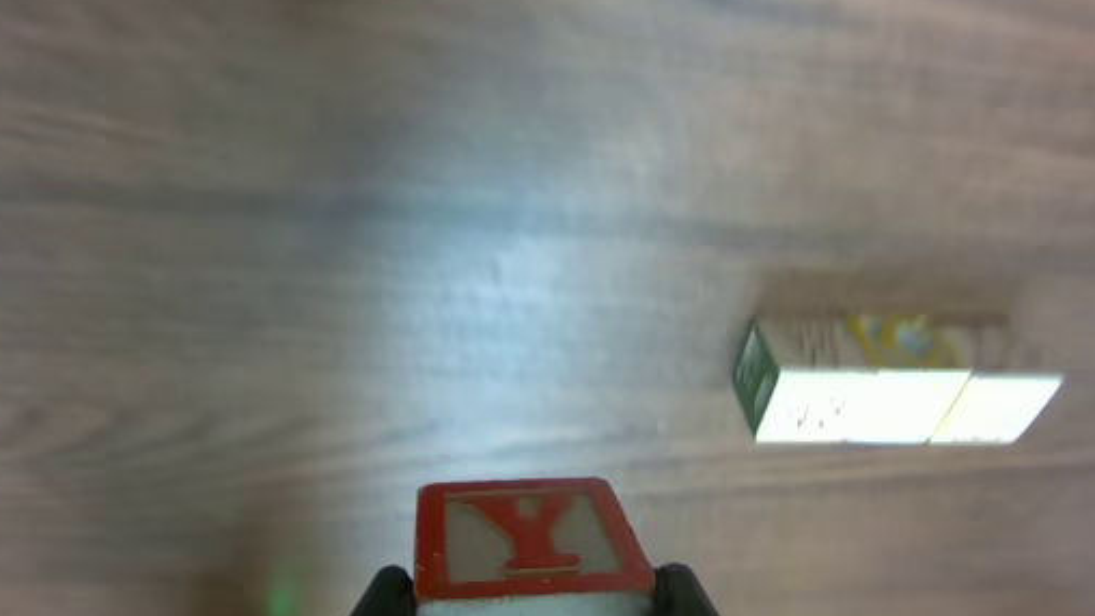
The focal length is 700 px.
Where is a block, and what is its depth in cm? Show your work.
Pixel: (531, 565)
Edge pixels: (419, 611), (647, 611)
Size in the image = 647 - 419 = 228 px
Real size ≈ 2.8 cm
Distance from the camera = focal length · real size / size in the image = 700 · 2.8 / 228 = 8.6 cm
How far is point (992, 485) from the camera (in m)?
0.299
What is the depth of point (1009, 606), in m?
0.372
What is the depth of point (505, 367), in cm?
24.1
